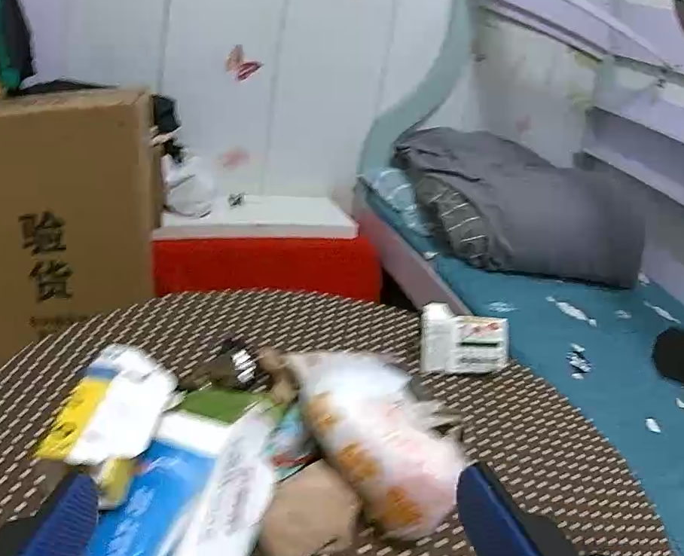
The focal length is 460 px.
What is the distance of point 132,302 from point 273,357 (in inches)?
30.71

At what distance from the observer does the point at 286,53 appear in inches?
59.24

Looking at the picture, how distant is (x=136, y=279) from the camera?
993 mm

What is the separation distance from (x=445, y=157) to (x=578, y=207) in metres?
0.485

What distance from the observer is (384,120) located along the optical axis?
5.648 feet

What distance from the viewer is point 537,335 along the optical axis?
1081mm

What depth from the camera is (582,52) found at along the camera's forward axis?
1813 millimetres

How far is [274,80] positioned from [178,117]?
358 millimetres

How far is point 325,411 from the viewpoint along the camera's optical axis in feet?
0.868

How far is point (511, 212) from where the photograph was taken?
131.8 cm

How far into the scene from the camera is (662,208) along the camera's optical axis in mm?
1664

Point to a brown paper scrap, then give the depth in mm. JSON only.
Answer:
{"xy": [309, 517], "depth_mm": 224}

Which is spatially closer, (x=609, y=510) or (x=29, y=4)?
(x=609, y=510)

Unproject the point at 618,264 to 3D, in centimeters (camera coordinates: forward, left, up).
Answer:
(146.2, -100.3, 8.4)

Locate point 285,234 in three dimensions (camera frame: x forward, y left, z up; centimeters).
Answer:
(149.3, 18.1, 14.1)

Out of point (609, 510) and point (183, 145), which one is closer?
point (609, 510)

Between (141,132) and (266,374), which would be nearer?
(266,374)

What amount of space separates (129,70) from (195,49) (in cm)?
23.1
